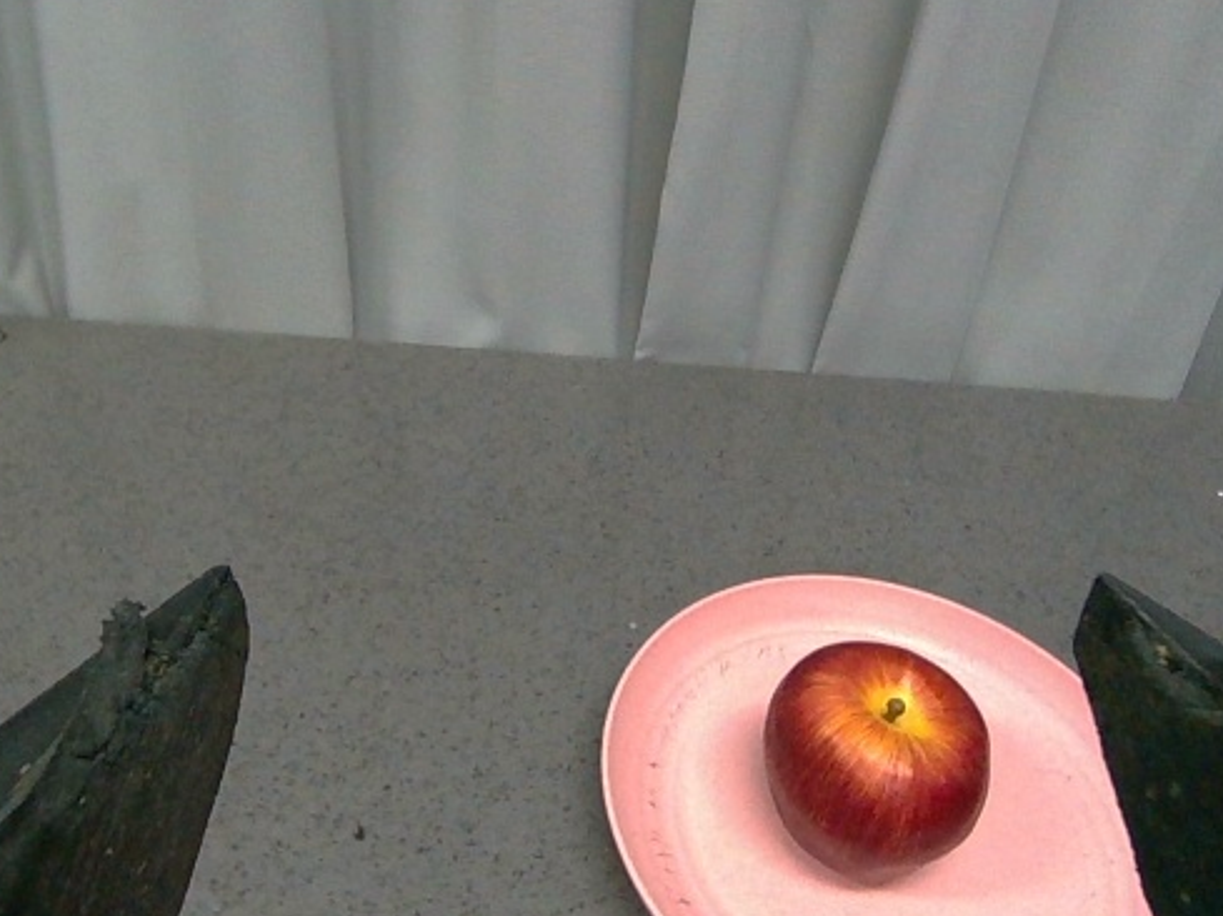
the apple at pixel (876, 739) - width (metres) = 0.078
